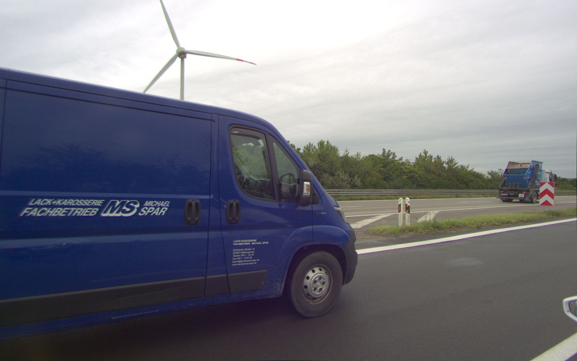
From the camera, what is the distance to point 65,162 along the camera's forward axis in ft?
6.87

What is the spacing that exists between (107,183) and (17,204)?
0.55m

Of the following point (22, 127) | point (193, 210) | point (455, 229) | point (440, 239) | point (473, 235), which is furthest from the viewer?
point (455, 229)

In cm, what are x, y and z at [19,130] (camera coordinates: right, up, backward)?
(-190, 35, -207)

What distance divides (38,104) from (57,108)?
108 millimetres

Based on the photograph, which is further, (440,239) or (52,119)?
(440,239)

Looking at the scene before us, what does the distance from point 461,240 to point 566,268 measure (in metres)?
2.48

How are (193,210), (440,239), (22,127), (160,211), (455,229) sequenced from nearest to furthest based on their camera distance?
(22,127) → (160,211) → (193,210) → (440,239) → (455,229)

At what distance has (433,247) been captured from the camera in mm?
7009

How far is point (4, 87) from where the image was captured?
2.03m

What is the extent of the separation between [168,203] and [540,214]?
17110 millimetres

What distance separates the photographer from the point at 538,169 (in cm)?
2801

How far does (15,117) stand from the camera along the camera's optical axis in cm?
201

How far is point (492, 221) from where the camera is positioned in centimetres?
1129

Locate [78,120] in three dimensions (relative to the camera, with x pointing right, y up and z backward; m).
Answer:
(-1.62, 0.45, -2.25)

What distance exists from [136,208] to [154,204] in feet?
0.51

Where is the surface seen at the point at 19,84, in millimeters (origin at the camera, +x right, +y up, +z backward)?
(-1920, 669, -2095)

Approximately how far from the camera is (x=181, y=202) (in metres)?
2.69

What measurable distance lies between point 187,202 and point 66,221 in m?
0.89

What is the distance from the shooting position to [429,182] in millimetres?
36939

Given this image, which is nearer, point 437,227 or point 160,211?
point 160,211

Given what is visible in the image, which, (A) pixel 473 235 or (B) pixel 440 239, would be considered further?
(A) pixel 473 235

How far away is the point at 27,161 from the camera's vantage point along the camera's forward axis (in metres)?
2.03
